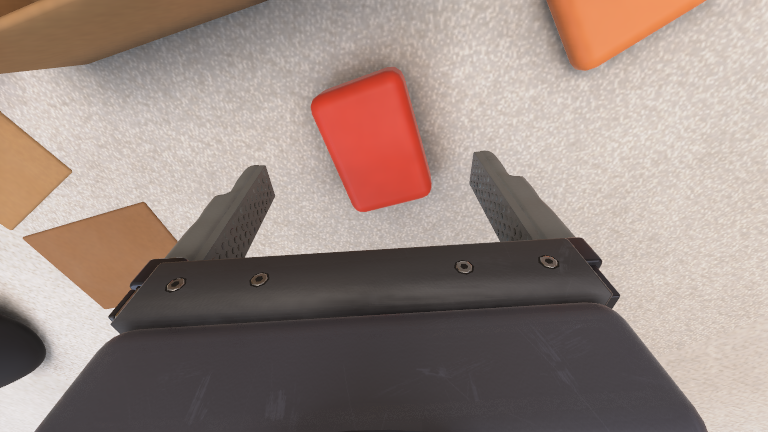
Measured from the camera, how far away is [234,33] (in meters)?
0.215

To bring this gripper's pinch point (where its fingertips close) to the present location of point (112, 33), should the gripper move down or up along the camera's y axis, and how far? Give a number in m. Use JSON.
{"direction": "up", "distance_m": 0.083}

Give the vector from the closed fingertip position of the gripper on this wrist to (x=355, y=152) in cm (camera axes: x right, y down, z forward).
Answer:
(-1.4, -2.4, 5.7)

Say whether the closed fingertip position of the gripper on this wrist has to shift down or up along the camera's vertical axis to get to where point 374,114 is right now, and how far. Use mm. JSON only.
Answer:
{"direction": "up", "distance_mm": 47}

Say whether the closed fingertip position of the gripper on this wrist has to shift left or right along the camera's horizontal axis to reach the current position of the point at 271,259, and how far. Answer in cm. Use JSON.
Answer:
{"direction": "left", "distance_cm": 2.3}

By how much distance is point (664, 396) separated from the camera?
0.047 meters

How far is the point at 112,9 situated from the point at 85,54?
10.8 centimetres

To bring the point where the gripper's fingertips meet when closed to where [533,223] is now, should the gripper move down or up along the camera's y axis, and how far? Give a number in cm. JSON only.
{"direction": "down", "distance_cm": 2.6}

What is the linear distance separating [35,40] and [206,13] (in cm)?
8.4

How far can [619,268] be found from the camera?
301 mm

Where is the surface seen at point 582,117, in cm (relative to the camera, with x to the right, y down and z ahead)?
(15.3, -7.6, 22.7)

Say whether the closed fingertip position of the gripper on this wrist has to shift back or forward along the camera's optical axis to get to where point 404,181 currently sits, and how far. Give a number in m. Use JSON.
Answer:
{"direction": "forward", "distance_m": 0.066}

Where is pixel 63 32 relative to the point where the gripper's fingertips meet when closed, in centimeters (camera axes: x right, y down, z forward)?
(-14.9, -6.7, -1.9)

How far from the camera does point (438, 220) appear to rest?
0.944 feet

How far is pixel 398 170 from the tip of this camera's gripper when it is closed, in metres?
0.066

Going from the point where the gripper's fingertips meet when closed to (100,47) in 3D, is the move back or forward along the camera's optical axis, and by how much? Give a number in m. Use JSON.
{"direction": "forward", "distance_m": 0.032}

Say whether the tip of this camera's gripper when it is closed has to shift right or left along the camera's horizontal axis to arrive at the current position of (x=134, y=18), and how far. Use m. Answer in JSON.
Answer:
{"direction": "left", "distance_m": 0.124}

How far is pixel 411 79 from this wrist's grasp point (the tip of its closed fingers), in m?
0.104

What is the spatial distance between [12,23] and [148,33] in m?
0.089

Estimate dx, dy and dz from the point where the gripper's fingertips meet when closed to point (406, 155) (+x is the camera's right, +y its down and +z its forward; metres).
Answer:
(0.024, -0.022, 0.055)
